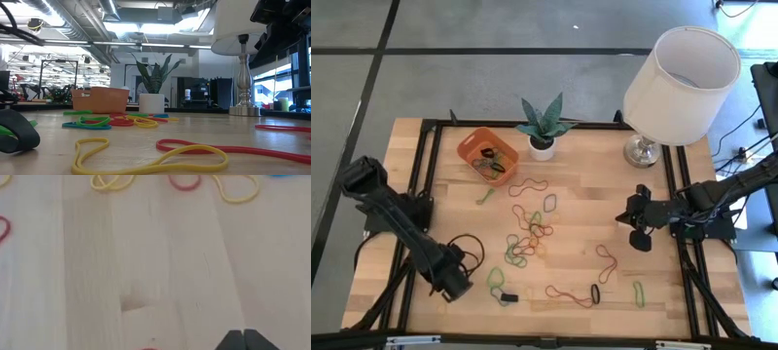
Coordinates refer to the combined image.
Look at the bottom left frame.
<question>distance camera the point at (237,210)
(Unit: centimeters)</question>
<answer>28.2 centimeters</answer>
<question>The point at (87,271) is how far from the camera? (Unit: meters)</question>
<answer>0.290 meters</answer>
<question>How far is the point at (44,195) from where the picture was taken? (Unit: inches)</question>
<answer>13.6 inches</answer>
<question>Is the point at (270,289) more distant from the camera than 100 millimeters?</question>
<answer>Yes</answer>
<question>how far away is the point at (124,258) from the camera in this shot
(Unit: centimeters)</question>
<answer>28.6 centimeters</answer>
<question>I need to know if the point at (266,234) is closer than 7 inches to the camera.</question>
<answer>No</answer>
